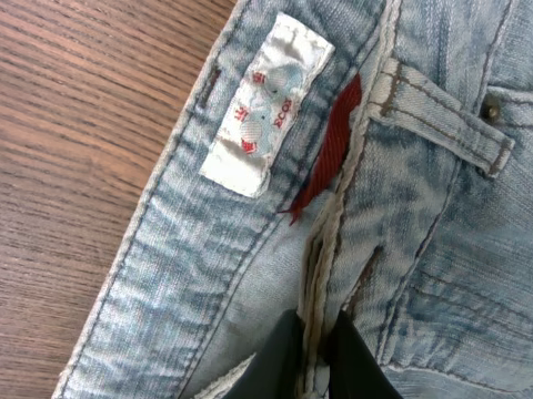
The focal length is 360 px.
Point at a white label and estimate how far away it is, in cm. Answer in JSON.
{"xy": [293, 53], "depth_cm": 10.5}
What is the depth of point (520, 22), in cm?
11.9
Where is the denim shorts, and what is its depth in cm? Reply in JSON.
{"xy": [481, 238], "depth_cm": 13.8}
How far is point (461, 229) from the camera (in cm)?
13.4
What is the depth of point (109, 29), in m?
0.097
